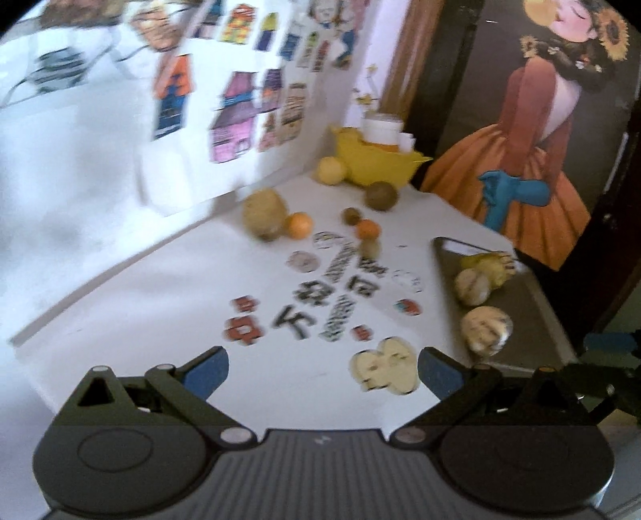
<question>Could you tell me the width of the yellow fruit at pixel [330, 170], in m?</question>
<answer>0.056 m</answer>
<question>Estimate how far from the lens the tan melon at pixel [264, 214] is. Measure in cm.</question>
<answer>32.2 cm</answer>
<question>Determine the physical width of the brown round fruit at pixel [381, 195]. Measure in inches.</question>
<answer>2.5 in</answer>
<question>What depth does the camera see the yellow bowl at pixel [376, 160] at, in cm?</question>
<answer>52.1 cm</answer>
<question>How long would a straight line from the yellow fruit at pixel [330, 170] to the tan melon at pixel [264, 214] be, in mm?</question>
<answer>261 mm</answer>
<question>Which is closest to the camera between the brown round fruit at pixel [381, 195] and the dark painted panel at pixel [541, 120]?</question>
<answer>the brown round fruit</answer>
